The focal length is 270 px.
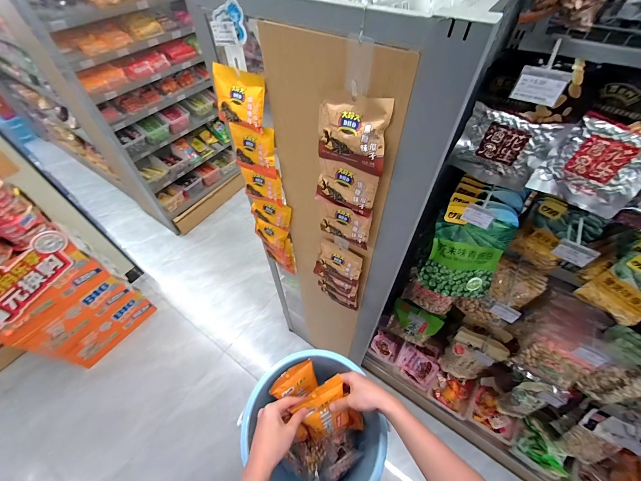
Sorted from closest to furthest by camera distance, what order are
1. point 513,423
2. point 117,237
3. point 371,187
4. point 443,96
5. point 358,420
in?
point 443,96, point 371,187, point 358,420, point 513,423, point 117,237

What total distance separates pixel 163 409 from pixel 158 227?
1.345m

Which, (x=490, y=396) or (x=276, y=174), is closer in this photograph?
(x=276, y=174)

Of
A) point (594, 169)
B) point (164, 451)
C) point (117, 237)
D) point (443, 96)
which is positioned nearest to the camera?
point (443, 96)

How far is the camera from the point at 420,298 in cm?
92.7

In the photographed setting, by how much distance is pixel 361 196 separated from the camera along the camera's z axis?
45.8 centimetres

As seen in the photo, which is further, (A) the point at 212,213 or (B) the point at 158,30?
(A) the point at 212,213

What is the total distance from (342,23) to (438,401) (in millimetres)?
1362

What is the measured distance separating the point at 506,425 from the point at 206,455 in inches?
53.15

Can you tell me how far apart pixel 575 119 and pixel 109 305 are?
1907 mm

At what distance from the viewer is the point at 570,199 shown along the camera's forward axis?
55.2cm

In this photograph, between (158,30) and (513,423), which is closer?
(513,423)

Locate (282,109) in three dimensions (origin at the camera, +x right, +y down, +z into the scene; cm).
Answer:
(-6.4, -22.3, 45.9)

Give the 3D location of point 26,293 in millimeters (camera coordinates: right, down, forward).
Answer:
(-1181, 211, 1083)

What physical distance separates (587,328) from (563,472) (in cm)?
63.5

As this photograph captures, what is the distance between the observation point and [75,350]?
1.389m

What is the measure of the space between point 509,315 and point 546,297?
25.1cm

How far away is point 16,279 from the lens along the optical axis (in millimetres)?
1036

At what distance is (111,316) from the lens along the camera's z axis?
1463 millimetres

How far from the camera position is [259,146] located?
542mm

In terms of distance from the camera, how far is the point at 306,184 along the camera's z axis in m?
0.549

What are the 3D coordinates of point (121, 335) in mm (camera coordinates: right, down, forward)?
(-1158, 555, 1575)

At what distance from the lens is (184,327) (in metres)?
1.642
